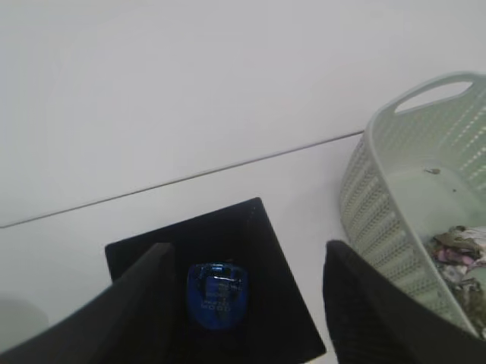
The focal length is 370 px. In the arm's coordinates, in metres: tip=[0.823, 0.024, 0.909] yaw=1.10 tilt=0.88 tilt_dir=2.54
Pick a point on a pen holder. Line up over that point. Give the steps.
Pen holder: at (282, 303)
Spot straight below the gripper: (212, 323)
Gap right in the image ≈ 0.022 m
Gap up in the image ≈ -0.003 m
Image right, in the arm's axes = (cos(yaw), sin(yaw)) = (cos(1.10), sin(1.10)) = (0.454, 0.891)
Image up, in the arm's axes = (-sin(yaw), cos(yaw)) = (-0.891, 0.454)
Move = gap right · image right + gap up · image up = 0.022 · (0.454, 0.891) + (-0.003) · (-0.891, 0.454) = (0.013, 0.018) m
Goal = tip + move = (0.823, 0.024) + (0.013, 0.018) = (0.836, 0.042) m
Distance to move = √(0.013² + 0.018²) = 0.022 m
Lined up before the move (within 0.02 m)? 0.022 ≥ 0.02, so no
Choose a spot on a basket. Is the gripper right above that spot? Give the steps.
Basket: at (394, 197)
Spot straight below the gripper: (212, 323)
Gap right in the image ≈ 0.087 m
Gap up in the image ≈ 0.053 m
Image right, in the arm's axes = (cos(yaw), sin(yaw)) = (cos(1.10), sin(1.10)) = (0.454, 0.891)
Image up, in the arm's axes = (-sin(yaw), cos(yaw)) = (-0.891, 0.454)
Move = gap right · image right + gap up · image up = 0.087 · (0.454, 0.891) + 0.053 · (-0.891, 0.454) = (-0.008, 0.102) m
Goal = tip + move = (0.823, 0.024) + (-0.008, 0.102) = (0.815, 0.126) m
Distance to move = √((-0.008)² + 0.102²) = 0.102 m
Lined up (within 0.02 m)? 0.102 ≥ 0.02, so no
